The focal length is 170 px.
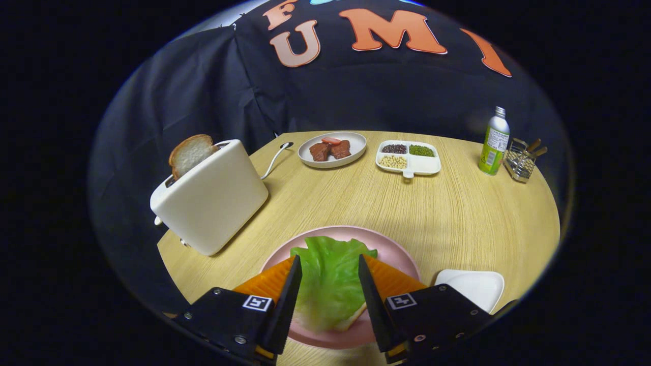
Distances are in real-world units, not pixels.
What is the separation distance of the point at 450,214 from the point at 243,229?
0.389 m

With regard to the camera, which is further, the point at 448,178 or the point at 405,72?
the point at 405,72

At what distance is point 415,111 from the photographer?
20.01 inches

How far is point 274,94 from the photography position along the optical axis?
0.787m

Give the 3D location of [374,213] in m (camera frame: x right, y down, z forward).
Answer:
(0.073, 0.046, 0.270)

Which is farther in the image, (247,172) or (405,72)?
(405,72)

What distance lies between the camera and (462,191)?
0.835 feet

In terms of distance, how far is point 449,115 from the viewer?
1.438 feet

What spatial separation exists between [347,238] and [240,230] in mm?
223

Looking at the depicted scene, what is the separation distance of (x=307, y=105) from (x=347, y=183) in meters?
0.658

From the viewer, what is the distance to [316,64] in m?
0.544

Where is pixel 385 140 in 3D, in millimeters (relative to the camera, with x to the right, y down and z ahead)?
(175, -179, 491)

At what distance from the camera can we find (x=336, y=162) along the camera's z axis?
1.281ft

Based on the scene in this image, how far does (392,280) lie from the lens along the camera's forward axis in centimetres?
8.8

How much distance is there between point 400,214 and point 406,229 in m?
0.035

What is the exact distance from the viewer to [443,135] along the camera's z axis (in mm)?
509

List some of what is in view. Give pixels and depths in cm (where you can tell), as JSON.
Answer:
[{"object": "green bottle", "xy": [494, 145]}, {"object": "green lettuce leaf", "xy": [329, 290], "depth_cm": 14.8}, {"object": "bread slice", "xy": [189, 153], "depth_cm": 19.7}, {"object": "white toaster", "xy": [213, 198], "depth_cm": 23.4}, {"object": "wire holder", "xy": [521, 163]}, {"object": "pink plate", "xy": [396, 254], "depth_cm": 17.6}]

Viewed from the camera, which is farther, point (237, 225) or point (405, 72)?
point (405, 72)
